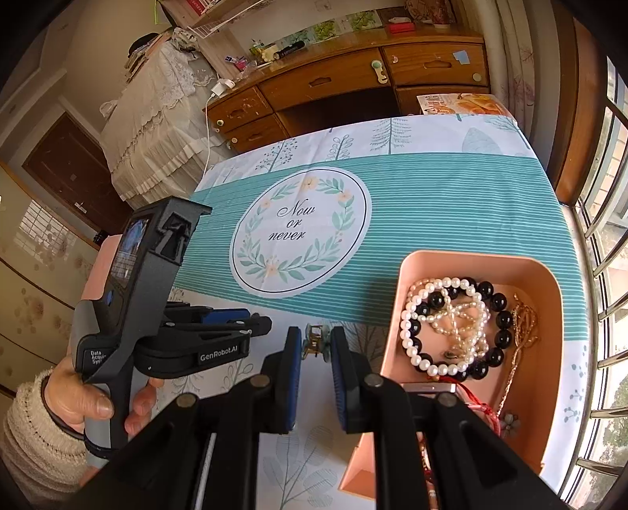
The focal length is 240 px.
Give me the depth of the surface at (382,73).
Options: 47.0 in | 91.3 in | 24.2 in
24.2 in
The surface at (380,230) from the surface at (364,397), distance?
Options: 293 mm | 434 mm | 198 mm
198 mm
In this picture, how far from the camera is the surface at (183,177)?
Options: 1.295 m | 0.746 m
1.295 m
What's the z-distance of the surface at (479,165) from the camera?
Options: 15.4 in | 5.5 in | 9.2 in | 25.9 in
9.2 in
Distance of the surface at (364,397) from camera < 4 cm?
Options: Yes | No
No
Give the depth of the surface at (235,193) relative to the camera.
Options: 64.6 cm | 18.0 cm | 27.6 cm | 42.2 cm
42.2 cm
